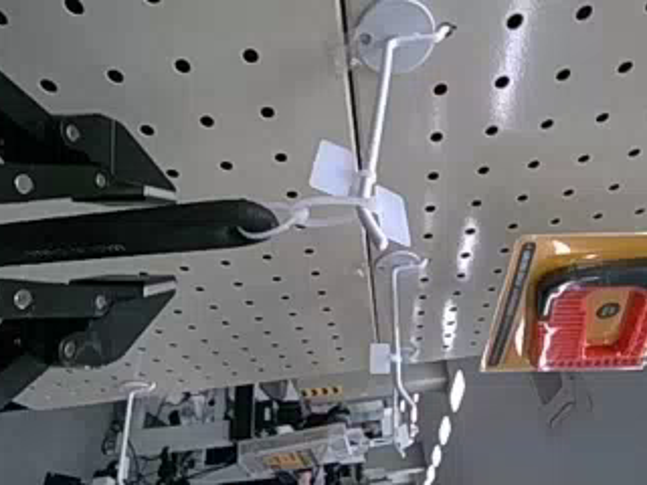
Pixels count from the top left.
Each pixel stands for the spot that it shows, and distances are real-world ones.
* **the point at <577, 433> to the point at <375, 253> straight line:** 244.6 cm.
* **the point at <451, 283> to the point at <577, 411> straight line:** 237.8 cm.
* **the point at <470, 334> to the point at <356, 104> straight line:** 30.1 cm.
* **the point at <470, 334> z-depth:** 42.8 cm.
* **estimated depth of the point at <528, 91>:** 20.4 cm.
